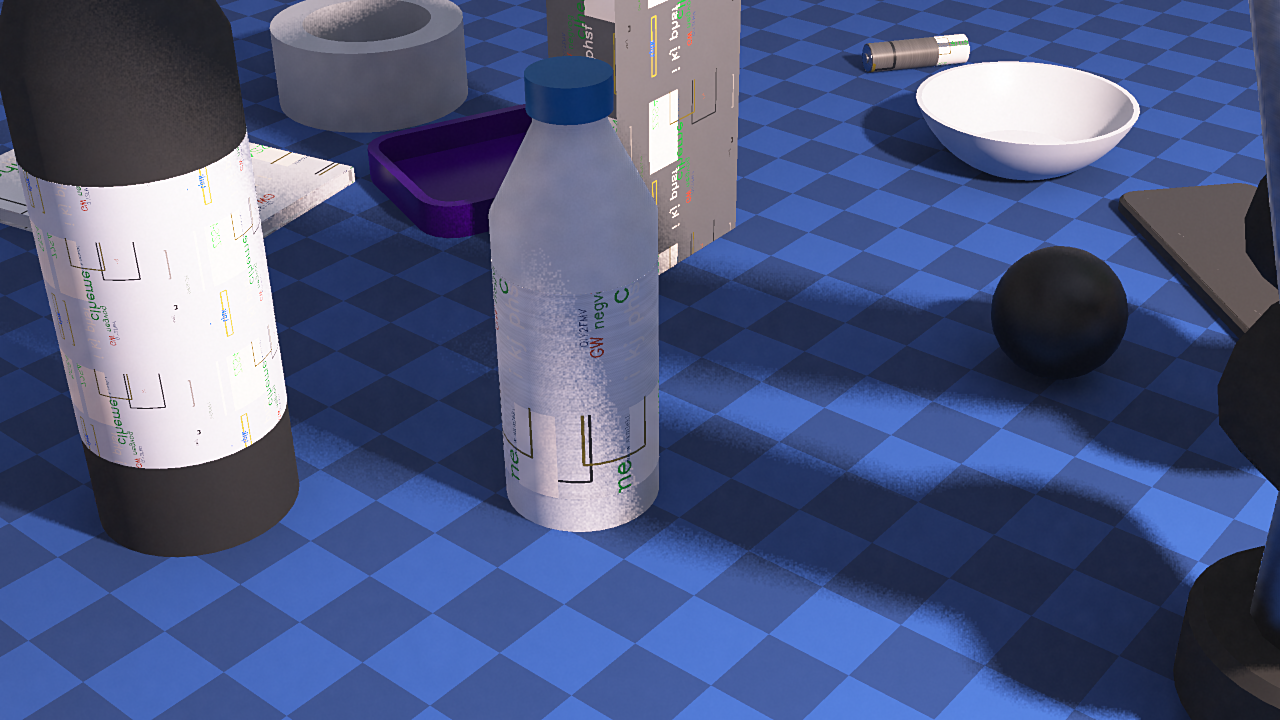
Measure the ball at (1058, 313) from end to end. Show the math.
True size ≈ 5.5 cm
Opposite edges: (1029, 372), (1089, 252)
Size in pixels = √((1089 - 1029)² + (372 - 252)²) = 134 px
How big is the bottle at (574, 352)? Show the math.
True size ≈ 17.6 cm
Opposite edges: (571, 56), (577, 531)
Size in pixels = √((577 - 571)² + (531 - 56)²) = 475 px
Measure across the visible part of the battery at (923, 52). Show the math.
True size ≈ 6.9 cm
Opposite edges: (862, 58), (968, 48)
Size in pixels = √((968 - 862)² + (58 - 48)²) = 106 px
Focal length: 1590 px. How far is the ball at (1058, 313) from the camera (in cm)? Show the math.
Depth = focal length · true size / size in pixels = 1590 · 5.5 / 134 = 65.3 cm
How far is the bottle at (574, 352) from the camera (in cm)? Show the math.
Depth = focal length · true size / size in pixels = 1590 · 17.6 / 475 = 58.9 cm
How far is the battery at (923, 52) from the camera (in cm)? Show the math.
Depth = focal length · true size / size in pixels = 1590 · 6.9 / 106 = 103.5 cm
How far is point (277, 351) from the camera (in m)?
0.587
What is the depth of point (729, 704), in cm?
51.8
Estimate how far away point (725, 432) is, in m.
0.654
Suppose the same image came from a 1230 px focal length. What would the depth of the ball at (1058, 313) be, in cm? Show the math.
Depth = focal length · true size / size in pixels = 1230 · 5.5 / 134 = 50.5 cm
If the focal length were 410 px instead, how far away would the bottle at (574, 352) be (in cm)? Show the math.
Depth = focal length · true size / size in pixels = 410 · 17.6 / 475 = 15.2 cm
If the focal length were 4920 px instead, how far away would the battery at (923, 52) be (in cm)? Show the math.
Depth = focal length · true size / size in pixels = 4920 · 6.9 / 106 = 320.3 cm
